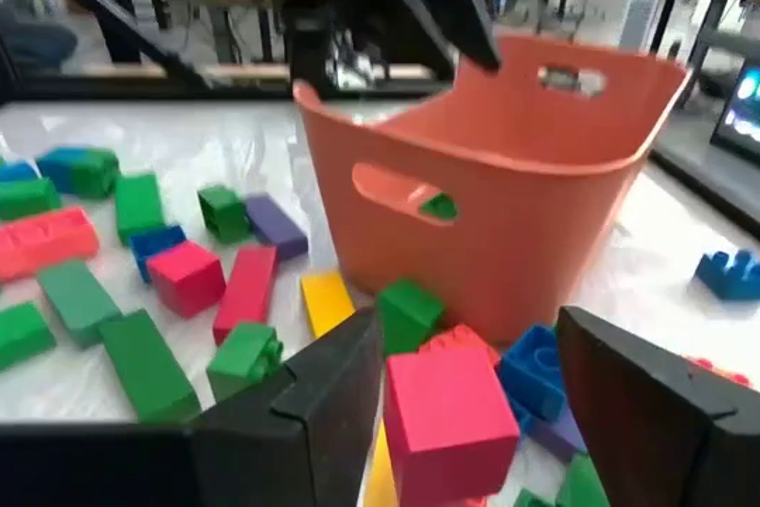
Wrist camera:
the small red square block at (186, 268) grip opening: 1.5 inches.
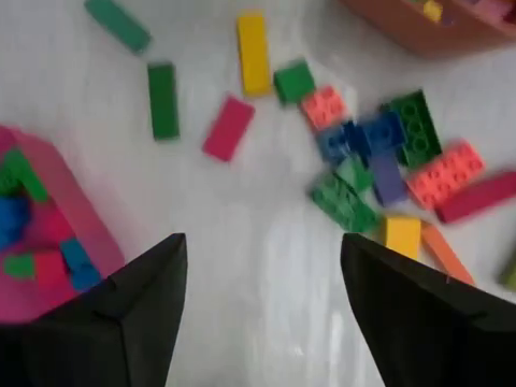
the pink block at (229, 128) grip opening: 1.1 inches.
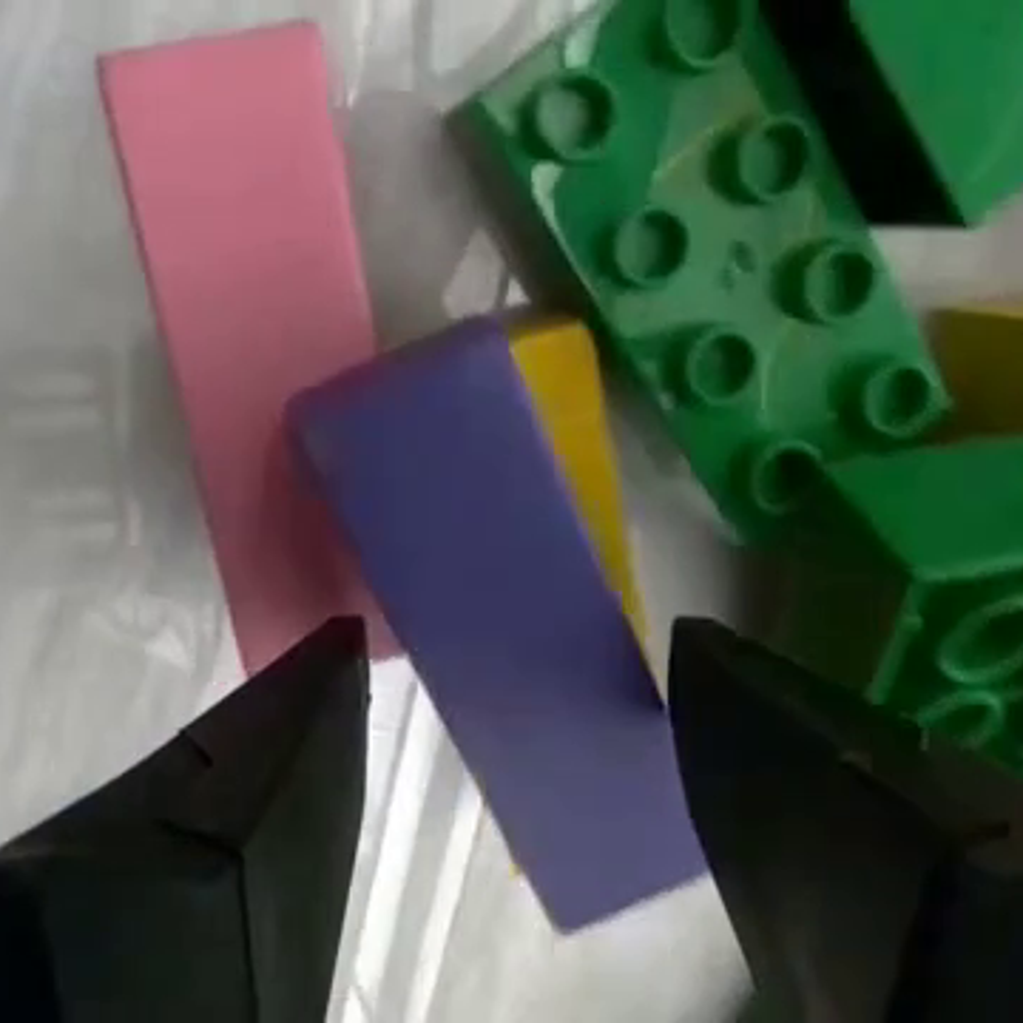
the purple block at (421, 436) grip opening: 0.9 inches.
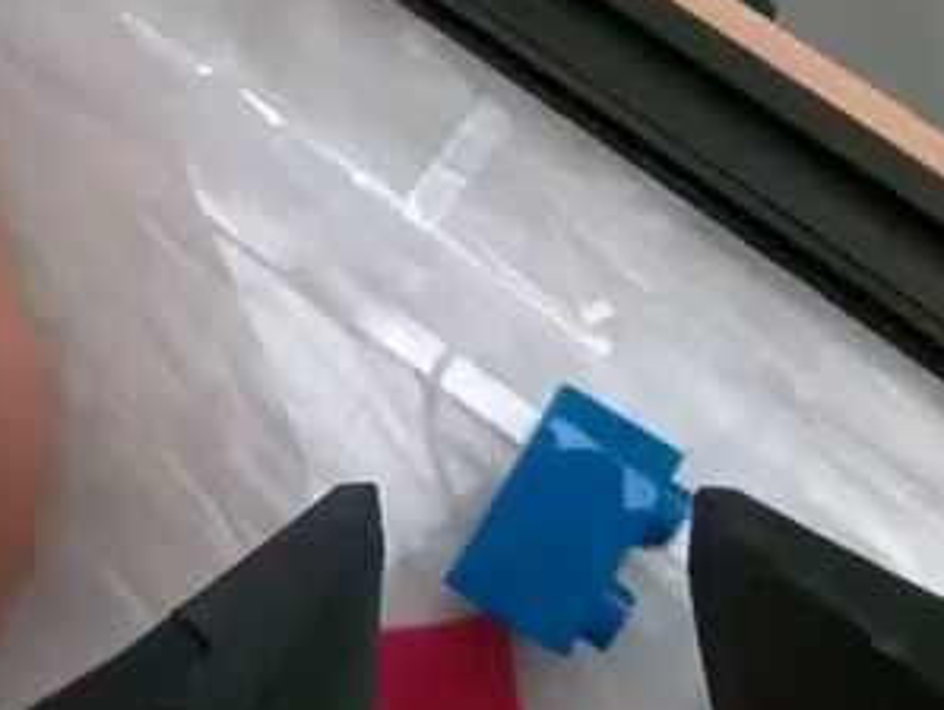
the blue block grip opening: 0.7 inches.
